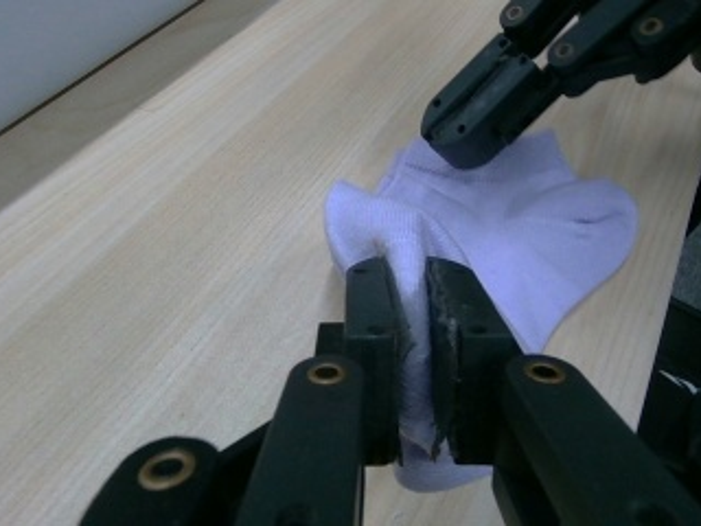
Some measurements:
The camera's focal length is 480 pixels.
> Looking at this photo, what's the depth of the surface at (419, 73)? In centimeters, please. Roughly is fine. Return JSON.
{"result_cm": 25}
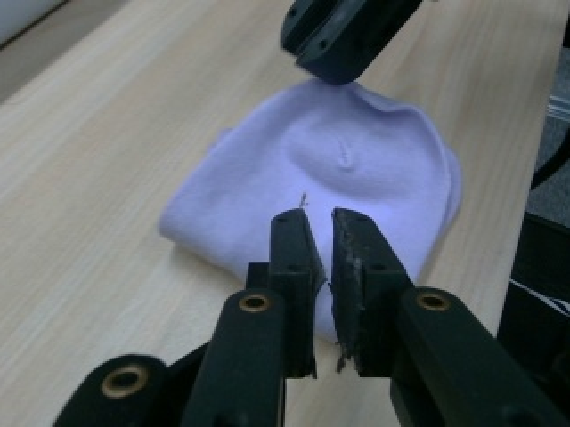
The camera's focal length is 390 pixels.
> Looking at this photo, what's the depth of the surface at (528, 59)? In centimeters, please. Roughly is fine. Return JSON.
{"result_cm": 21}
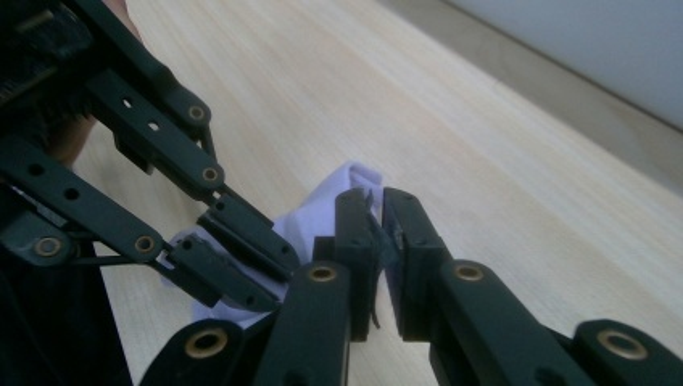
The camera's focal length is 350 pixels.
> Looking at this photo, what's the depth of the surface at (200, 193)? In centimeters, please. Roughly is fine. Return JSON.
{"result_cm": 12}
